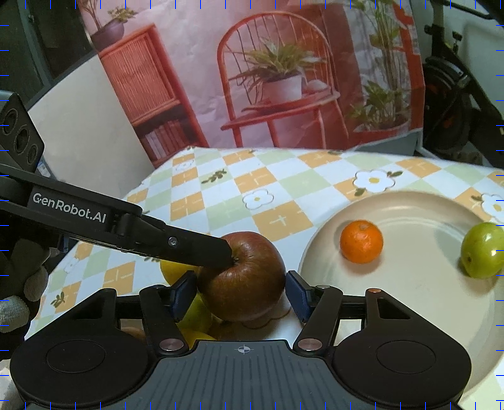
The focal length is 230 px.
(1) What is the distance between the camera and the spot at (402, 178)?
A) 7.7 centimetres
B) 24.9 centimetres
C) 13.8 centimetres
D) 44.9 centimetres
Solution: B
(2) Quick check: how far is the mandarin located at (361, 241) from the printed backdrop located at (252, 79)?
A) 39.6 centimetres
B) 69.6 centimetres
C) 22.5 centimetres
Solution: B
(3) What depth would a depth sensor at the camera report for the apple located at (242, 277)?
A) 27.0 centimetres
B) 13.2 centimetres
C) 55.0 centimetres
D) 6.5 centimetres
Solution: B
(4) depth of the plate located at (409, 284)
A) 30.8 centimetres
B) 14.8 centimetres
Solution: B
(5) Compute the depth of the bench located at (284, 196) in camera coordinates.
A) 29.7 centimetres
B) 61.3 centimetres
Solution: A
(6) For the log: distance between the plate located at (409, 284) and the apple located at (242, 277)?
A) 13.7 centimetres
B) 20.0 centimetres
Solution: A
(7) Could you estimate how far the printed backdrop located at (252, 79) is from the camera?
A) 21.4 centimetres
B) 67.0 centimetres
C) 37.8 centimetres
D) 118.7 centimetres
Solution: B
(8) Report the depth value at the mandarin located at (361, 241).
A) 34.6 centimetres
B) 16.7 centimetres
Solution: B
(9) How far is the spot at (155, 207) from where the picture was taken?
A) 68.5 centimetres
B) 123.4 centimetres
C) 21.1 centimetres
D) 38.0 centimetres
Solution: D
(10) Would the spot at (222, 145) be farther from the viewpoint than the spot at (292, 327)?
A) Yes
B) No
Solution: A
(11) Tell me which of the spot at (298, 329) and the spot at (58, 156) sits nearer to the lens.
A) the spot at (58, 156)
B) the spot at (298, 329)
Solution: B
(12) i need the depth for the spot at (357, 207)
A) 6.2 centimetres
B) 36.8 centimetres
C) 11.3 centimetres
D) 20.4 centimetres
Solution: D
